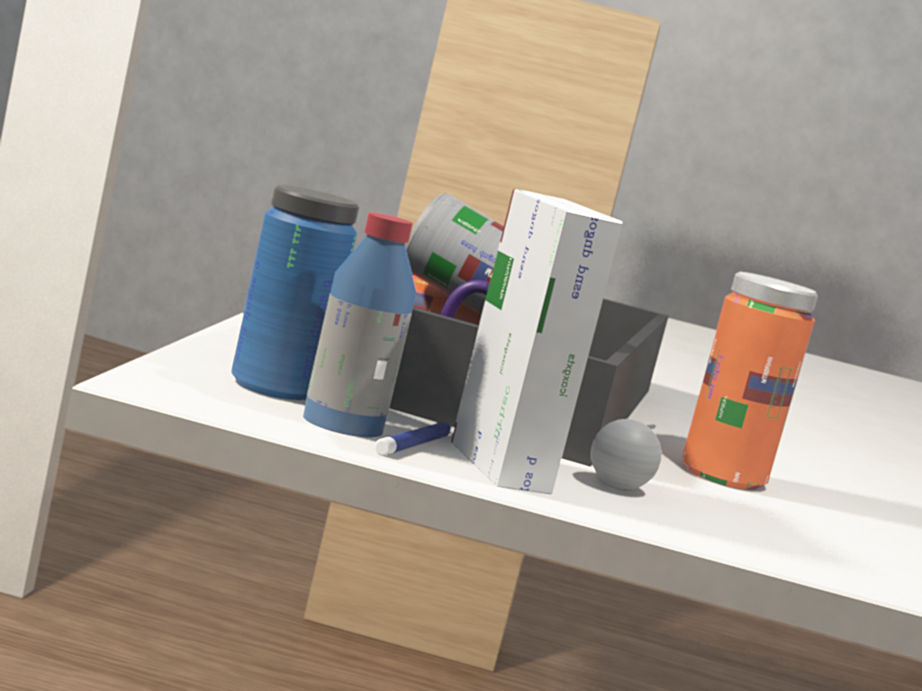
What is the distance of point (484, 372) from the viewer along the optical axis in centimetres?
97.6

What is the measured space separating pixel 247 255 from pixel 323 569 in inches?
70.36

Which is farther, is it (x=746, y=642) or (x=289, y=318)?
(x=746, y=642)

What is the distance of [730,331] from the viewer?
1.074 metres

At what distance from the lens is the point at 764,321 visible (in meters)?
1.059

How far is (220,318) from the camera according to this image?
13.817 ft

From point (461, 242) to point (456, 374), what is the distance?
18.3cm

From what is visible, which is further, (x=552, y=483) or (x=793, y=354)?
(x=793, y=354)

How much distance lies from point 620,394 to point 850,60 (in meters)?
2.788

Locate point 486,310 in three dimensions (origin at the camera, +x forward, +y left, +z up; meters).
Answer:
(0.991, -0.017, 0.023)

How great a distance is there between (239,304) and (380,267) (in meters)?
3.290

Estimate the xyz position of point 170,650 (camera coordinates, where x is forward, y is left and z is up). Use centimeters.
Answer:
(230.9, 45.5, -47.7)

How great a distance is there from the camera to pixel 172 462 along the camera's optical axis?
10.797ft

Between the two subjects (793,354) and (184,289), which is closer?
(793,354)

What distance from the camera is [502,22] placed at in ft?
7.785

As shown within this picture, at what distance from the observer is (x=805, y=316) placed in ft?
3.506

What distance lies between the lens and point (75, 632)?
228.6 centimetres

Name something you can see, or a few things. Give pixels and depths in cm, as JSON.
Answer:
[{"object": "box", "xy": [534, 339], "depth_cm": 91.1}, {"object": "ball", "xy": [626, 454], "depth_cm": 97.4}]
